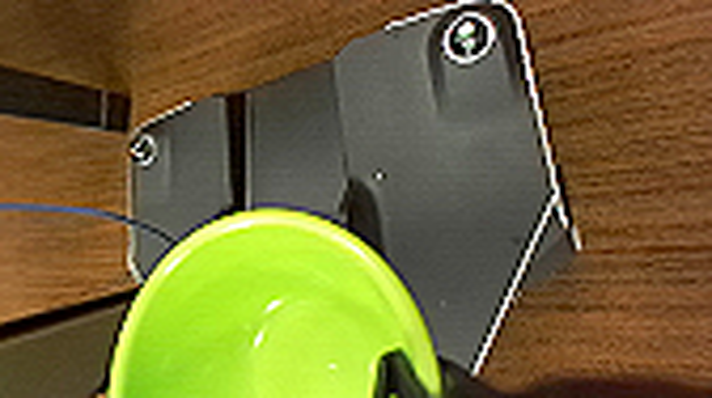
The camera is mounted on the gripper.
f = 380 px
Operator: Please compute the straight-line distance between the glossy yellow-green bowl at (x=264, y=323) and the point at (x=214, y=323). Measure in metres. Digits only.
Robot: 0.021
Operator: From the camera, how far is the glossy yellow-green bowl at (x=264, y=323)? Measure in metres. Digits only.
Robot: 0.170
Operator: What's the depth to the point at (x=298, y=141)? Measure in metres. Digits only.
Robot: 0.576
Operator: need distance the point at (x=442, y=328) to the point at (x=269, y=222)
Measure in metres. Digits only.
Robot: 0.335
